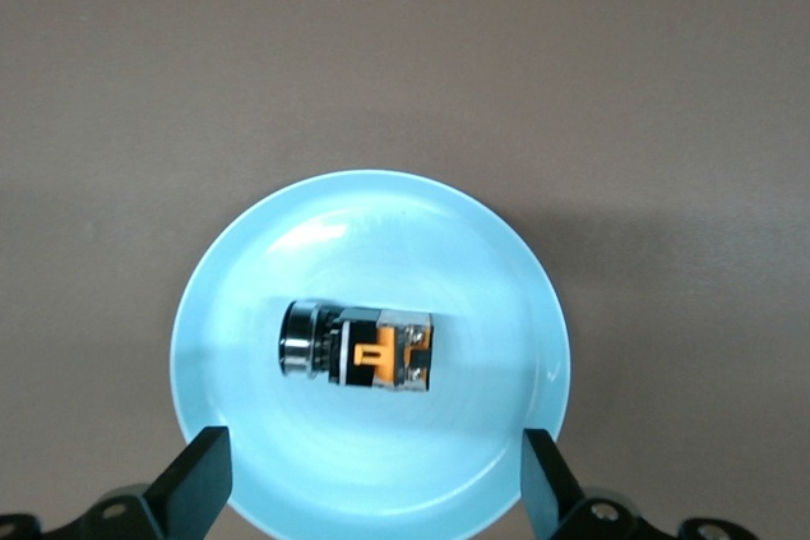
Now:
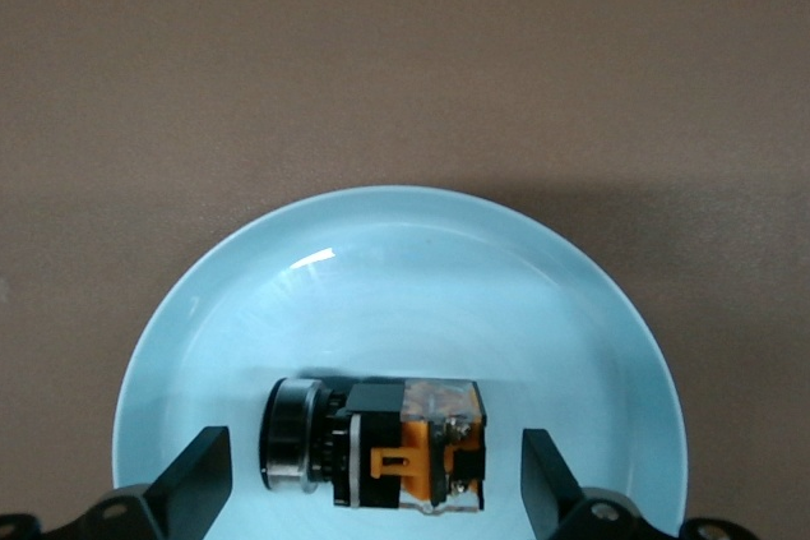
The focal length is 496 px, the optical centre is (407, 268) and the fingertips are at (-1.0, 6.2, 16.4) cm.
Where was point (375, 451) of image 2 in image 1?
[358, 346]
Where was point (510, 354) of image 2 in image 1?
[457, 295]
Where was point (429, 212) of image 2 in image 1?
[405, 191]
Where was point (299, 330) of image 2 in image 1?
[308, 269]
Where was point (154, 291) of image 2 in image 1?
[203, 239]
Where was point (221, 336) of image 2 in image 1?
[250, 272]
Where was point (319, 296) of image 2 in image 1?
[323, 247]
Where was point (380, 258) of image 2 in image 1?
[369, 222]
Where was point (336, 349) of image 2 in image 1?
[333, 284]
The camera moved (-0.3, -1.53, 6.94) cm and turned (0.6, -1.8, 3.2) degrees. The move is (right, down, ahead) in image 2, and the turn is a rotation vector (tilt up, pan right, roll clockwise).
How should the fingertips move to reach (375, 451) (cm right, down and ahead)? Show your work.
Same point in image 1: (358, 346)
Lens distortion: small
Corrected for the turn = (358, 346) rotated by (-0.6, 1.8, -3.2) degrees = (378, 353)
Shift in y = 353 - 451 = -98 px
Pixels from centre = 353 - 268 = 85 px
Depth = (focal length * move down - pixels from centre * move ahead) / shift = (496 * (-1.53) - 85 * 6.94) / (-98) = (-758.88 - 589.9) / (-98) = -1348.78 / (-98) = 13.8 cm
Right of the camera = (x - centre x) * depth / focal length = (375 - 407) * 13.8 / 496 = -0.9 cm
Down from the camera = (y - centre y) * depth / focal length = (451 - 268) * 13.8 / 496 = 5.1 cm
From the fingertips = (right, down, depth) - fingertips = (-0.9, 5.1, 13.8) - (-1.0, 6.2, 16.4) = (0.1, -1.1, -2.6) cm
Is that point where the fingertips would close? maybe
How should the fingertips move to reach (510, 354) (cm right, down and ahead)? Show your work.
Same point in image 1: (457, 295)
Lens distortion: small
Corrected for the turn = (457, 295) rotated by (-0.6, 1.8, -3.2) degrees = (474, 297)
Shift in y = 297 - 354 = -57 px
Pixels from centre = 297 - 268 = 29 px
Depth = (focal length * move down - pixels from centre * move ahead) / shift = (496 * (-1.53) - 29 * 6.94) / (-57) = (-758.88 - 201.26) / (-57) = -960.14 / (-57) = 16.8 cm
Right of the camera = (x - centre x) * depth / focal length = (510 - 407) * 16.8 / 496 = 3.5 cm
Down from the camera = (y - centre y) * depth / focal length = (354 - 268) * 16.8 / 496 = 2.9 cm
From the fingertips = (right, down, depth) - fingertips = (3.5, 2.9, 16.8) - (-1.0, 6.2, 16.4) = (4.5, -3.3, 0.4) cm
Is that point where the fingertips would close? no
